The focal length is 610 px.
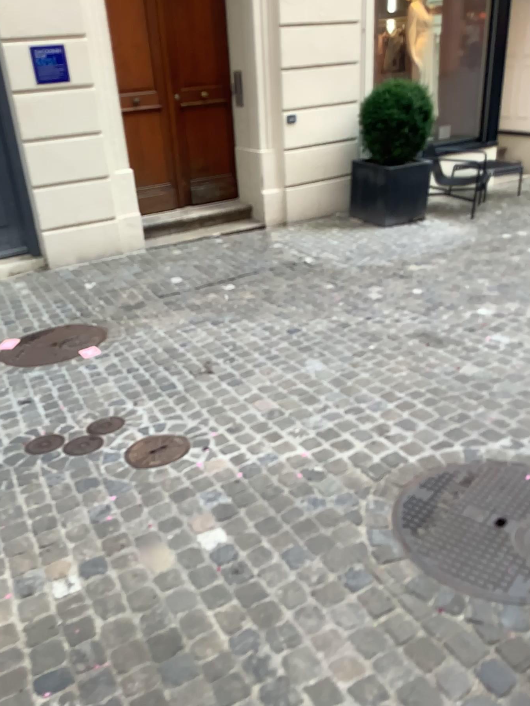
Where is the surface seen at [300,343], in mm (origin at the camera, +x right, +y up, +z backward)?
(213, 59, -3708)

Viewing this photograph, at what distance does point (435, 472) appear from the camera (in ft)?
7.83

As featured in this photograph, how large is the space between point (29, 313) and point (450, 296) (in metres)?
3.14

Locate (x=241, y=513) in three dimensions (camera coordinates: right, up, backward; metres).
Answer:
(-0.09, -0.60, -2.29)

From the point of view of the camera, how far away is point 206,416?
3.00 meters

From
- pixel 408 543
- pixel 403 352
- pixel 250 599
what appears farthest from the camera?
pixel 403 352

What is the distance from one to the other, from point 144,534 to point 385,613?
909mm

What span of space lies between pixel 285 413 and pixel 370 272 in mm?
2287

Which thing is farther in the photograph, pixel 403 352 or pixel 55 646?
pixel 403 352

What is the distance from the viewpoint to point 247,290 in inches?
186

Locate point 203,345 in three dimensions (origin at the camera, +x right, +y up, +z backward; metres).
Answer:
(-0.39, 0.04, -3.83)

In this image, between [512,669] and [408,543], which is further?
[408,543]

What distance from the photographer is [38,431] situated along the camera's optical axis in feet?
9.97

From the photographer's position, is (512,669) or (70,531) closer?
(512,669)

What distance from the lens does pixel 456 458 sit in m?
2.46

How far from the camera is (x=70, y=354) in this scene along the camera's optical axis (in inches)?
156

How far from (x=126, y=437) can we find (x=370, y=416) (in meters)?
1.15

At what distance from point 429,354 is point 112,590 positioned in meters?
2.11

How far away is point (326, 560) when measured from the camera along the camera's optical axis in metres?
2.01

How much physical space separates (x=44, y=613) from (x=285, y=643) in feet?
2.54

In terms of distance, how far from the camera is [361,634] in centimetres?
173

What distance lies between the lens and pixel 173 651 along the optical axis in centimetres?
174

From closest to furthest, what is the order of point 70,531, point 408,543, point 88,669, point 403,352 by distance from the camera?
point 88,669 < point 408,543 < point 70,531 < point 403,352
